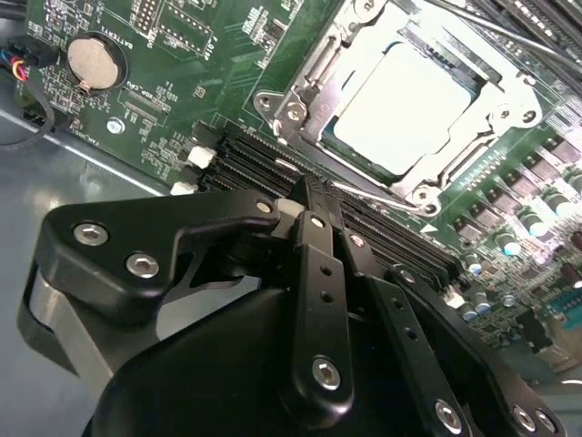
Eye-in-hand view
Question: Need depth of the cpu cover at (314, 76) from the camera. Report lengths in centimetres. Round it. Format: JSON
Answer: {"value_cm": 14}

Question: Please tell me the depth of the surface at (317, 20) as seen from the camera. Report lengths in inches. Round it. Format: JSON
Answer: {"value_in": 5}

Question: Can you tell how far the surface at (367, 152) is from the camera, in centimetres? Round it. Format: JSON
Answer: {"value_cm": 15}

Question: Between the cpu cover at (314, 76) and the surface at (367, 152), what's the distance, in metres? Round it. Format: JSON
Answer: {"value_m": 0.04}

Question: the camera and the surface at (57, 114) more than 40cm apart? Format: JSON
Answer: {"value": false}

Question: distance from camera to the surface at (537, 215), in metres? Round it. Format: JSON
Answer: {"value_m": 0.17}

